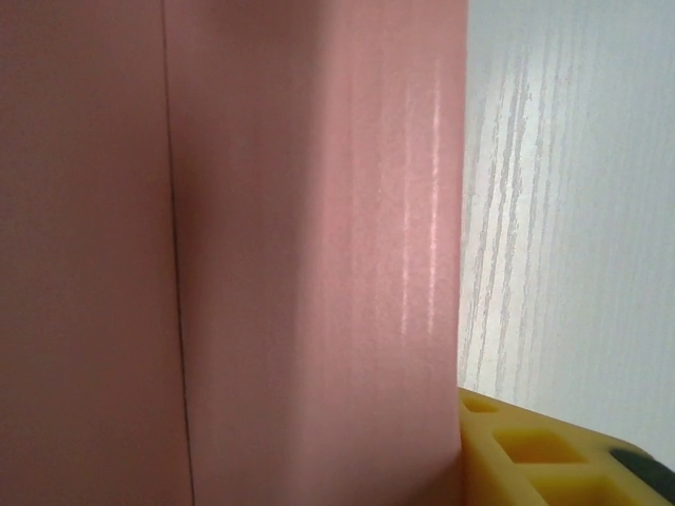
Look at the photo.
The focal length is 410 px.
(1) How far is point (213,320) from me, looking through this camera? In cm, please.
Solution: 6.4 cm.
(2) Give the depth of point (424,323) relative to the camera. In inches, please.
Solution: Estimated at 2.5 in.
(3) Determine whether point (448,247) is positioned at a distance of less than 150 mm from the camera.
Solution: yes
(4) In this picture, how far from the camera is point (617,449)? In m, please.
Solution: Point (617,449) sits about 0.064 m away.
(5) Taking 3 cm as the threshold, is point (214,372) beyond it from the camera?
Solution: yes
